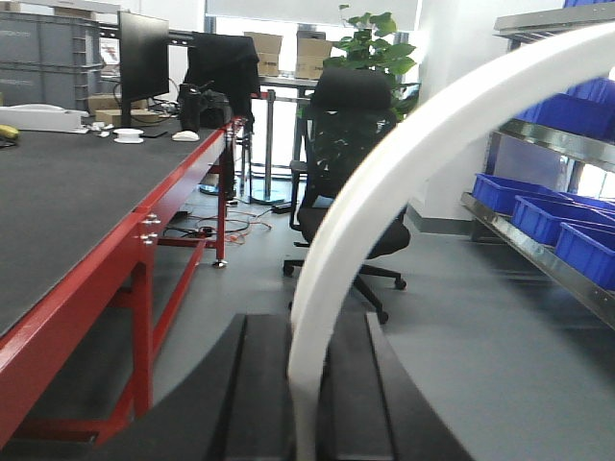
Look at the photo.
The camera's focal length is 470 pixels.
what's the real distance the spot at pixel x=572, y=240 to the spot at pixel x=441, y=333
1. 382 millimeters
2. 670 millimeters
2
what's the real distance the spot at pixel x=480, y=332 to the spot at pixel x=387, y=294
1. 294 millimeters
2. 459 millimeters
2
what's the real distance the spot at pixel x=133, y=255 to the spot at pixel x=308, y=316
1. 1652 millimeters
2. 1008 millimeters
2
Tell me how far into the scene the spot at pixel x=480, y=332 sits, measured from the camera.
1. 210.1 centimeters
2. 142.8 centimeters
1
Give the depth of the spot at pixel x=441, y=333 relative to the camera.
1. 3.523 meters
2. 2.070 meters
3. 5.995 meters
2
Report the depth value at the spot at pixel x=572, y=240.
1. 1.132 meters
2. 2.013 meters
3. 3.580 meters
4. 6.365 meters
2
